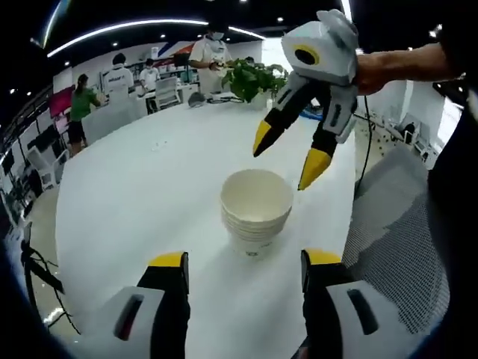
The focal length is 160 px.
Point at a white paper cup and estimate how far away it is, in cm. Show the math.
Location: (256, 197)
Opposite edges: (220, 196), (283, 224)
Size in pixels = sqrt((283 - 220)**2 + (224 - 196)**2) = 69 px
Actual size ~ 7.0 cm
Distance from the camera = focal length * actual size / size in pixels = 160 * 7.0 / 69 = 16.2 cm
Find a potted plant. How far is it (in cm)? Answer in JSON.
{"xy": [251, 81], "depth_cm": 67.9}
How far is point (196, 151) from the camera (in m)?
0.45
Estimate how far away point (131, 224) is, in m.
0.25
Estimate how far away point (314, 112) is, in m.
0.72
